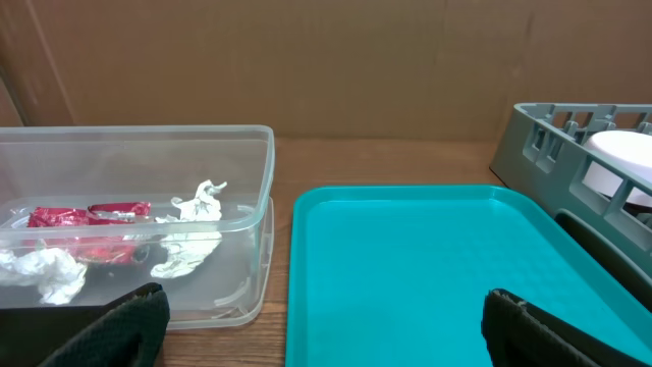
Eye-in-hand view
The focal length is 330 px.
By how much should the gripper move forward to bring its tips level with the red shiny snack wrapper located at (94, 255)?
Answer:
154 millimetres
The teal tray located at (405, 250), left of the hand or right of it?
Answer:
right
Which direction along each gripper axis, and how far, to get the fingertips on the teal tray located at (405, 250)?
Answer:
right by 85 millimetres / down by 149 millimetres / forward by 219 millimetres
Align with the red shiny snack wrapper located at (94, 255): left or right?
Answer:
left
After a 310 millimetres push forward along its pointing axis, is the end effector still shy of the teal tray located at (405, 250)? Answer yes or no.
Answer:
no
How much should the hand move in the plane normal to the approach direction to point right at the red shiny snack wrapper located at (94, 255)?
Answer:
left by 199 millimetres / down by 105 millimetres
